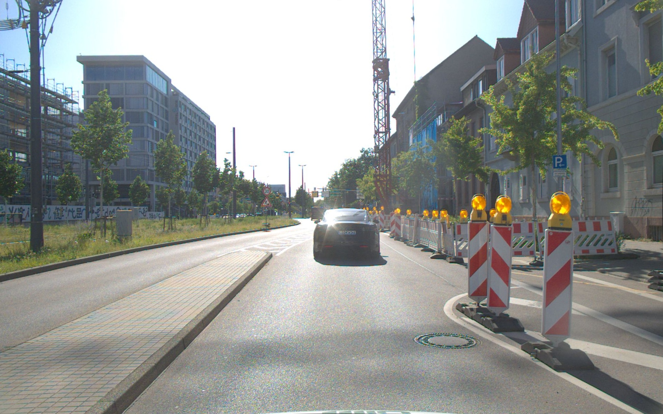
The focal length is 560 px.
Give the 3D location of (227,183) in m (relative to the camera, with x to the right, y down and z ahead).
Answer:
(-10.49, -1.90, 53.43)

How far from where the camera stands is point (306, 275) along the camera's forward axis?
1229cm

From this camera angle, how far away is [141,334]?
6.11m

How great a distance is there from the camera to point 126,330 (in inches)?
252

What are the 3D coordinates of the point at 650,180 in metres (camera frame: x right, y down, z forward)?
(10.94, -0.75, 19.48)

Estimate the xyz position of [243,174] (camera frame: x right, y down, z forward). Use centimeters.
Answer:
(-1061, -314, 6315)

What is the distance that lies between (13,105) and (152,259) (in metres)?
74.5

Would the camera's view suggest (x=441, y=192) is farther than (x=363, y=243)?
Yes

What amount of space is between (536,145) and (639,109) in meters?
4.51

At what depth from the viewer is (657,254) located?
14.9 m

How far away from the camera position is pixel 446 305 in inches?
336

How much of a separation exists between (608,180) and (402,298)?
17092 mm

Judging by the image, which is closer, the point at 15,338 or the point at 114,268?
the point at 15,338

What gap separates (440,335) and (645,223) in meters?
16.1

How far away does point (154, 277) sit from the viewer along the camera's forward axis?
1198 centimetres

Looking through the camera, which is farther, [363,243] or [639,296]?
[363,243]

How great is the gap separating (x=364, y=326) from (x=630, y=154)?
56.8 ft

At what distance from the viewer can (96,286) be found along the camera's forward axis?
34.9 ft

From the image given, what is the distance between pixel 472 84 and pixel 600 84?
69.7ft

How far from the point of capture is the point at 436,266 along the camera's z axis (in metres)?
14.0

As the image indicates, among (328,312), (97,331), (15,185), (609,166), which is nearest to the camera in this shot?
(97,331)

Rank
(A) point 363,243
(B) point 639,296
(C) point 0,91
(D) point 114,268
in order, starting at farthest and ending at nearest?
(C) point 0,91 > (A) point 363,243 > (D) point 114,268 > (B) point 639,296

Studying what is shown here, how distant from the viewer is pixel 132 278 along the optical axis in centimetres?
1179
